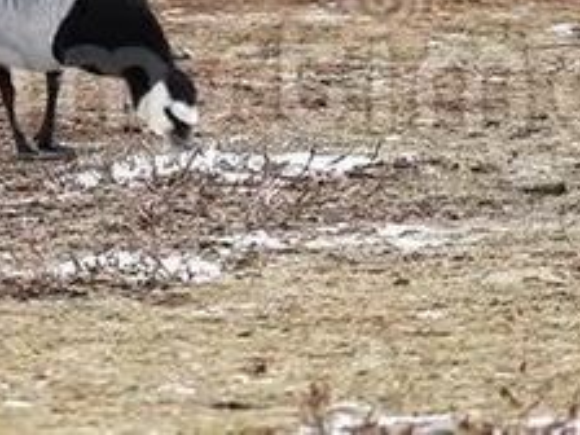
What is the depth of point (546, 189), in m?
13.352
